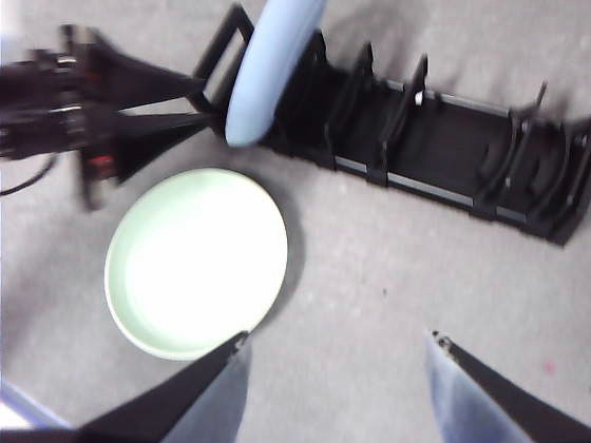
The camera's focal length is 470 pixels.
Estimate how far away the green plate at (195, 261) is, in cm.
48.0
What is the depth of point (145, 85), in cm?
42.6
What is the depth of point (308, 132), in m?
0.53
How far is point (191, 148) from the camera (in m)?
0.57
